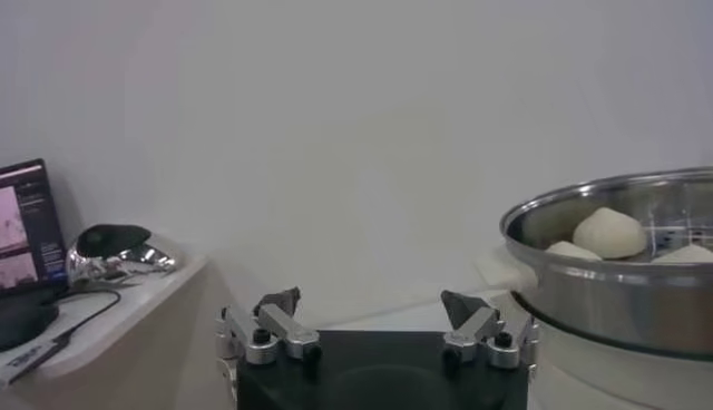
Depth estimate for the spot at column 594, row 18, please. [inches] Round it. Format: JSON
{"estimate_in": 25}
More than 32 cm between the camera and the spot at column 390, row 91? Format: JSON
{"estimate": true}
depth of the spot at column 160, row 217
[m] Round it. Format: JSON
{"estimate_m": 0.71}
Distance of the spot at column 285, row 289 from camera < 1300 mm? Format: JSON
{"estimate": true}
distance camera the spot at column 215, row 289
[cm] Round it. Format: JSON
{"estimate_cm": 73}
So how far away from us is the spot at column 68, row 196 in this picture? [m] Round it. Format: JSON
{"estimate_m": 0.70}
